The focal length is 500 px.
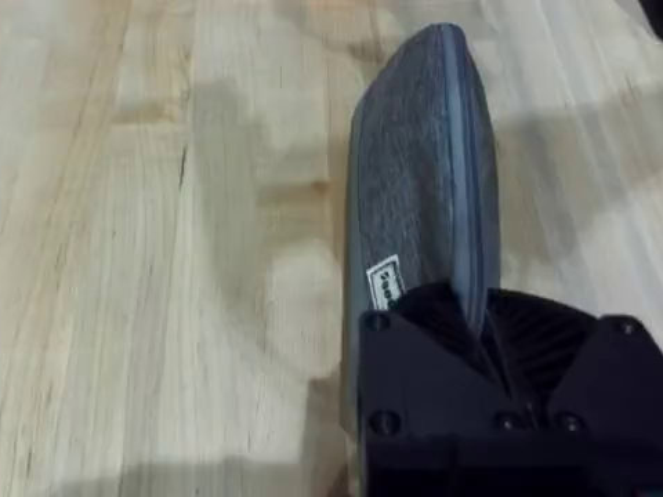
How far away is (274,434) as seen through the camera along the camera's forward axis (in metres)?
0.25

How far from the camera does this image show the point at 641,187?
1.125ft

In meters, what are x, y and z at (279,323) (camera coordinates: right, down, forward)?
(-0.028, 0.041, 0.276)

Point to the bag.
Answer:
[417,180]

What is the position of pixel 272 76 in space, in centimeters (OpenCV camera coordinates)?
(-4.0, -11.9, 35.2)

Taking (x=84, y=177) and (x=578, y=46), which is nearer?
(x=84, y=177)

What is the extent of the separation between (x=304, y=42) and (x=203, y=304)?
0.21 m

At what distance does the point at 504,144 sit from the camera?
1.140ft

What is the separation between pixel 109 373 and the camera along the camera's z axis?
0.842 feet

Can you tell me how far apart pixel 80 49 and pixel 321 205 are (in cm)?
19.7

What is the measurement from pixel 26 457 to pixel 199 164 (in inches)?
7.00

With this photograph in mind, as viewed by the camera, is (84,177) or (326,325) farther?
(84,177)

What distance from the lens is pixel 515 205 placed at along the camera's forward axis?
12.83 inches

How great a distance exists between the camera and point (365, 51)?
0.37m

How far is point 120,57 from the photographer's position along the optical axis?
34.7cm

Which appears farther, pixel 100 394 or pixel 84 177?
pixel 84 177

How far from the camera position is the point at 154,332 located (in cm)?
26.8

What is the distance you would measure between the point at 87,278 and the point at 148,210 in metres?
0.05
